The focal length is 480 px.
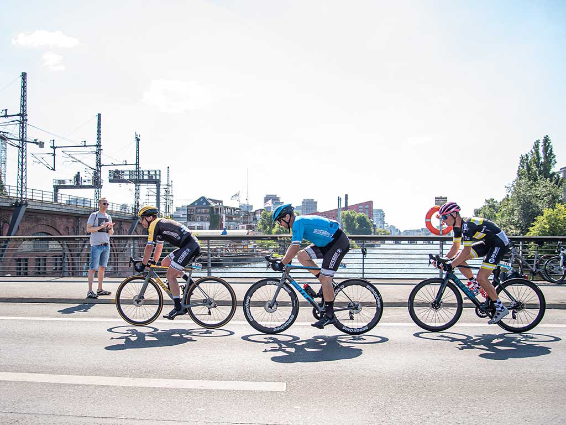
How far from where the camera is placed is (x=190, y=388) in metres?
4.46

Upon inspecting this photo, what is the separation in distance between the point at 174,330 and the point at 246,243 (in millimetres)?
7012

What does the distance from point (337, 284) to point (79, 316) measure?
14.7 ft

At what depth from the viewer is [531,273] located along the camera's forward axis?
42.9 ft

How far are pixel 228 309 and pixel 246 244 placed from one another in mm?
6122

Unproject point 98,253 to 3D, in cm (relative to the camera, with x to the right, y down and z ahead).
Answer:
(-381, 84, 988)

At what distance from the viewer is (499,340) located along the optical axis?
6.30m

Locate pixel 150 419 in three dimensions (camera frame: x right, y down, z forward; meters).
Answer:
(-1.04, 1.62, 3.74)

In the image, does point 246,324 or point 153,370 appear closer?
point 153,370

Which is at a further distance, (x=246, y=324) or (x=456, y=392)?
(x=246, y=324)

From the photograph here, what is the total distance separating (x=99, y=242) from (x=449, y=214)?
6.92 meters

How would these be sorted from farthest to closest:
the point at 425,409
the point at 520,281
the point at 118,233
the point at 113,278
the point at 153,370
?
the point at 118,233 → the point at 113,278 → the point at 520,281 → the point at 153,370 → the point at 425,409

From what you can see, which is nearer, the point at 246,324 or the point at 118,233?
the point at 246,324

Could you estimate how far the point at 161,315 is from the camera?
8.14 m

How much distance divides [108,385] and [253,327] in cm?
255

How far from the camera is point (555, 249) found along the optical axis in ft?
44.5

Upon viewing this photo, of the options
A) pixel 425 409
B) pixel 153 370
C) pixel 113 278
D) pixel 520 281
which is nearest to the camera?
pixel 425 409

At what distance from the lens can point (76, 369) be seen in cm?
504

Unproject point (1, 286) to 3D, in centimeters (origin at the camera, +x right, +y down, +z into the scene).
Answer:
(-665, 175, 1129)

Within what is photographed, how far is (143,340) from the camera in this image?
6.40 metres

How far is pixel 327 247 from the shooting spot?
6.67 metres

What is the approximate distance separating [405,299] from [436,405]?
5.22m

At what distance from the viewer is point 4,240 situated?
49.2ft
